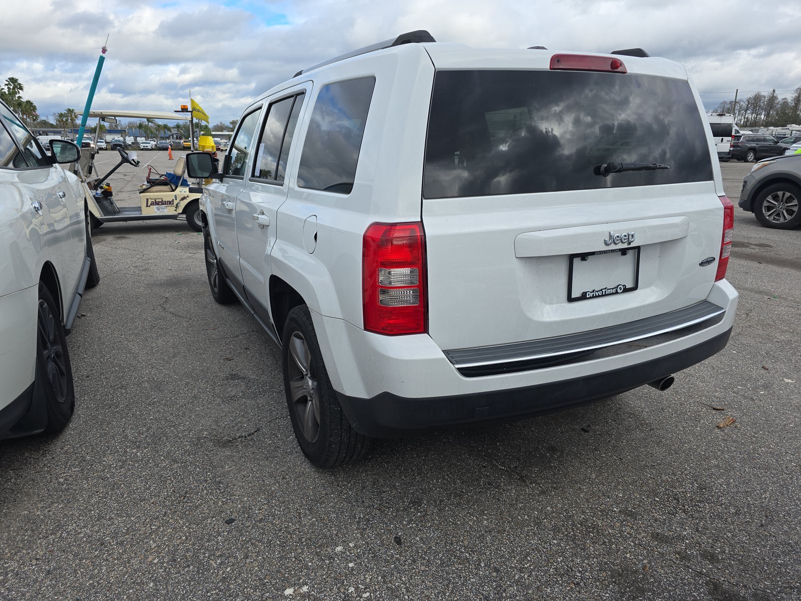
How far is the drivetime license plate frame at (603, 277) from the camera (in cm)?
173.8
